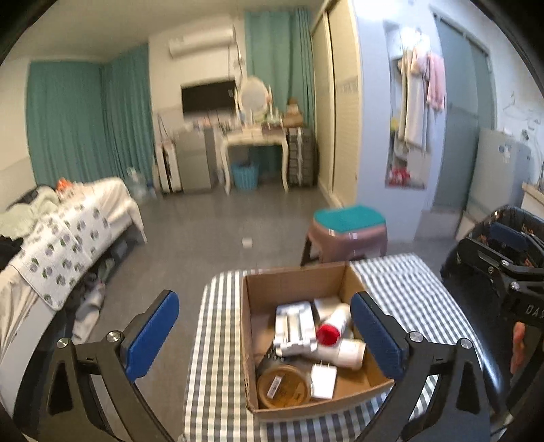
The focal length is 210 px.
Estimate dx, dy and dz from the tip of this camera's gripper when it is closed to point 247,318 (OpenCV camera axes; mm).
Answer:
(-26, 102, 184)

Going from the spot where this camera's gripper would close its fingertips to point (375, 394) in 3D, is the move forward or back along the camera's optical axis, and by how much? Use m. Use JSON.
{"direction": "forward", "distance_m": 0.032}

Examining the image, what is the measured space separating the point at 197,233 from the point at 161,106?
2.159m

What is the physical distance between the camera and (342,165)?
168.9 centimetres

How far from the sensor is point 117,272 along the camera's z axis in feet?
4.180

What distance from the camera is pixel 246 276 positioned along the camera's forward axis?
33.3cm

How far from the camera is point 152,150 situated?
2.732m

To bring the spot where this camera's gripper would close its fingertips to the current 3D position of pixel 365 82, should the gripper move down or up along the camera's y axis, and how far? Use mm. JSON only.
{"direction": "up", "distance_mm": 922}

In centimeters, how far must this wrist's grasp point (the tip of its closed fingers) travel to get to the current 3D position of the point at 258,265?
120.5

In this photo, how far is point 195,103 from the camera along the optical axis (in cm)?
230.8

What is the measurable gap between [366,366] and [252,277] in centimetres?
24.2

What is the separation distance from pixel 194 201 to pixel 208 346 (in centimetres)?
224.1

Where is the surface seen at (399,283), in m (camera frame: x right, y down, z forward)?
(0.329, 0.121, 0.420)

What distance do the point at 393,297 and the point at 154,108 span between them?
11.148 feet

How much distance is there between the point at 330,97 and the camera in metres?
1.624

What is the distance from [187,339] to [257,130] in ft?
6.936

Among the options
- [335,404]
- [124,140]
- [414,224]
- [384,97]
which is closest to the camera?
[335,404]

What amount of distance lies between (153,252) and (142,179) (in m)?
1.546

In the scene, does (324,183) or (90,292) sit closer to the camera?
(90,292)

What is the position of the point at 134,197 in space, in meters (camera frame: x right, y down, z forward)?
(-1.747, -0.476, 2.413)

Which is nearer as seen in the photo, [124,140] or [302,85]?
[302,85]

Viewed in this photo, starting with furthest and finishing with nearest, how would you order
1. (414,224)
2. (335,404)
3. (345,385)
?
(414,224), (345,385), (335,404)

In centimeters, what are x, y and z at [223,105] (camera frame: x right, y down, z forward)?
(-52.9, -165.5, 233.1)

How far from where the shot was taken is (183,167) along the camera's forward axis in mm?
2433

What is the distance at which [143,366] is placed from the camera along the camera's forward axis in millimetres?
64

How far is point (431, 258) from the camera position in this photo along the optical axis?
1.220 m

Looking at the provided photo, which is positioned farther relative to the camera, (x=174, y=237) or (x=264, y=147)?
(x=264, y=147)
